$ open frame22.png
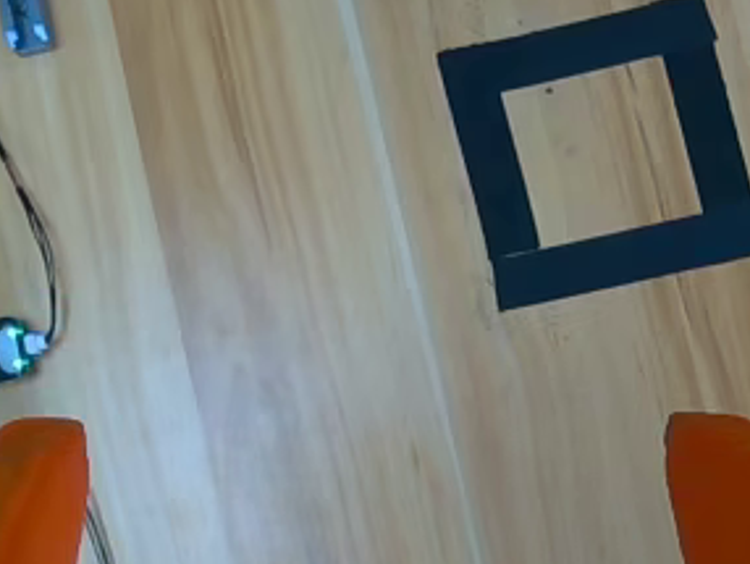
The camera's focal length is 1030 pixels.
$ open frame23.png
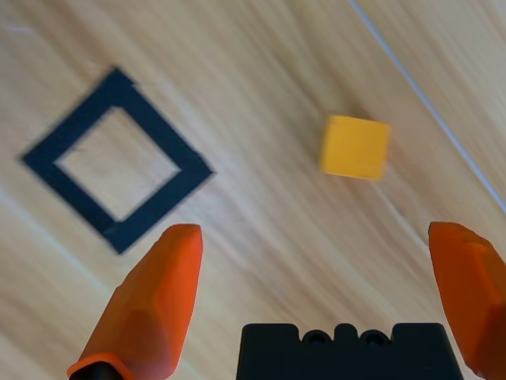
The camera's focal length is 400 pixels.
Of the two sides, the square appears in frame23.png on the left.
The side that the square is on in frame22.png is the right.
